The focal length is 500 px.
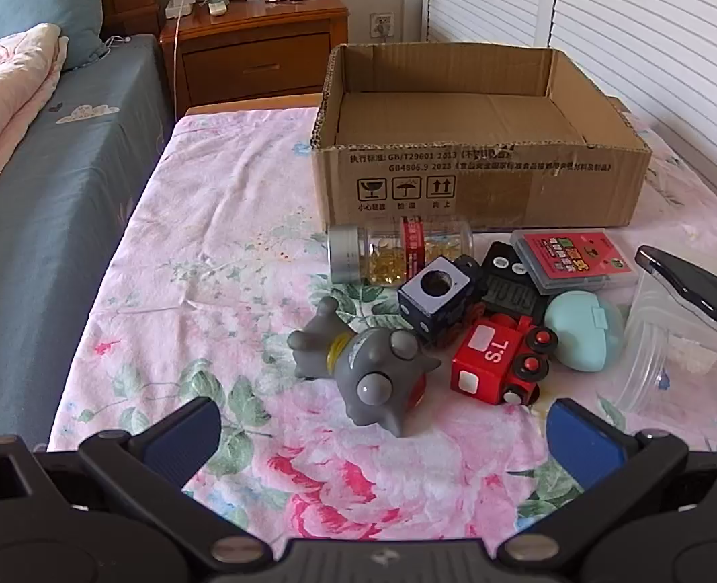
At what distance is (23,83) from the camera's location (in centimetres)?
77.1

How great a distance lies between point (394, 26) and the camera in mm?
1538

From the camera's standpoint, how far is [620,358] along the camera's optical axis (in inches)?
11.07

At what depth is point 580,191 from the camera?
1.124 ft

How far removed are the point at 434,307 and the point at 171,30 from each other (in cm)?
114.7

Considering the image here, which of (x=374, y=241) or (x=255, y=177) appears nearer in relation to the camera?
(x=374, y=241)

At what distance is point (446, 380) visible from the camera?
0.931 feet

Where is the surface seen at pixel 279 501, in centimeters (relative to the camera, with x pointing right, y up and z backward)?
(-4.0, -10.6, -23.5)

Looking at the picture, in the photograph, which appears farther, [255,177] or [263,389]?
[255,177]

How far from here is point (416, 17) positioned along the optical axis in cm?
150.5

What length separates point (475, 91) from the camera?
0.53 metres

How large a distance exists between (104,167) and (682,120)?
0.85 meters

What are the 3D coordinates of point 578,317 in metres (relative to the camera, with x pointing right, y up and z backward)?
(0.134, -0.016, -0.284)

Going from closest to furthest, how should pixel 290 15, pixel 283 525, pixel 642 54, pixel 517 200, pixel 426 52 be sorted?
pixel 283 525
pixel 517 200
pixel 426 52
pixel 642 54
pixel 290 15

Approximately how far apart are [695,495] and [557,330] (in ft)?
0.70

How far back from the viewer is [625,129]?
0.35 m

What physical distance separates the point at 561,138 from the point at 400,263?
25.7cm

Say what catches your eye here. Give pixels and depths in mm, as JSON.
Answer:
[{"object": "pill bottle", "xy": [391, 253], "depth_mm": 310}, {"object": "open cardboard box", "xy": [478, 189], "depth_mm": 345}, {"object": "mint round case", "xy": [582, 333], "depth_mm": 276}, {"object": "dark dice block", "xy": [441, 296], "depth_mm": 267}, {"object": "red card case", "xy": [576, 256], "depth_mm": 329}, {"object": "red toy train", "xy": [498, 360], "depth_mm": 259}]
